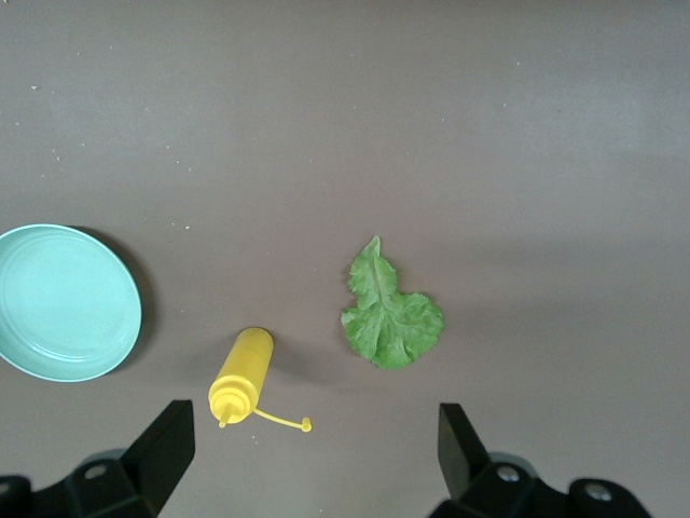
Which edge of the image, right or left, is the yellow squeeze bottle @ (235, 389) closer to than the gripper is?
Left.

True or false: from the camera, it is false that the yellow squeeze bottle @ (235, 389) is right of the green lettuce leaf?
True.

